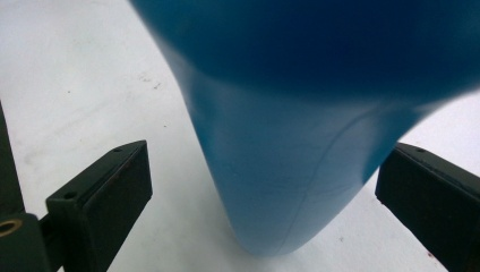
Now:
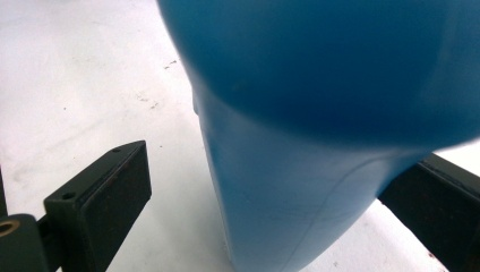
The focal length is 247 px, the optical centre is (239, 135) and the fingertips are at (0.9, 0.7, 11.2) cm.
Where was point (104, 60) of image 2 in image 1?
[105, 41]
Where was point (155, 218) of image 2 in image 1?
[162, 196]
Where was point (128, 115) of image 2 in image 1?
[131, 96]
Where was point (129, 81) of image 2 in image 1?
[131, 61]
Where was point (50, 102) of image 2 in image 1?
[54, 86]
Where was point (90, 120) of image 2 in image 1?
[94, 103]
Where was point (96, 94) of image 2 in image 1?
[99, 76]
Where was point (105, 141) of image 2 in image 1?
[110, 123]
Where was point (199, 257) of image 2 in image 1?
[207, 234]
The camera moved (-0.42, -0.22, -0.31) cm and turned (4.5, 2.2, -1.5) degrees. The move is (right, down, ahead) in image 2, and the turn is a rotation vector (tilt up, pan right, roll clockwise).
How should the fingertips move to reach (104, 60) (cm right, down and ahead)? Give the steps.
Same point in image 1: (105, 41)
Lens distortion: small
Without the rotation = (105, 41) rotated by (-4.5, -2.2, 1.5) degrees = (99, 57)
Shift in x = 99 − 104 = -5 px, too small to triangulate
Depth ≈ 25.7 cm
Right of the camera ≈ -14.2 cm
Down from the camera ≈ -7.9 cm
From the fingertips = (right, down, depth) − fingertips = (-14.2, -7.9, 25.7) − (0.9, 0.7, 11.2) = (-15.1, -8.6, 14.5) cm
Would the fingertips close on that exact spot? no
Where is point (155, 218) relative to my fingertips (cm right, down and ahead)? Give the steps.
Same point in image 1: (162, 196)
Lens distortion: small
Without the rotation = (162, 196) rotated by (-4.5, -2.2, 1.5) degrees = (148, 216)
Shift in x = 148 − 155 = -7 px, too small to triangulate
Depth ≈ 16.8 cm
Right of the camera = (x − centre x) × depth ÷ focal length = (155 − 239) × 16.8 ÷ 247 = -5.7 cm
Down from the camera = (y − centre y) × depth ÷ focal length = (218 − 135) × 16.8 ÷ 247 = 5.6 cm
From the fingertips = (right, down, depth) − fingertips = (-5.7, 5.6, 16.8) − (0.9, 0.7, 11.2) = (-6.6, 4.9, 5.6) cm
Would the fingertips close on that exact spot? no
